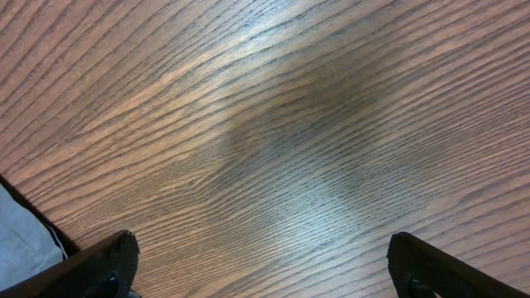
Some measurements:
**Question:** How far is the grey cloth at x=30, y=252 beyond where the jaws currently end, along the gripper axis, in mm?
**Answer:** Roughly 114 millimetres ahead of the tips.

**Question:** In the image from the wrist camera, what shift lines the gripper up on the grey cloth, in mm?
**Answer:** Move 219 millimetres to the left and 122 millimetres down.

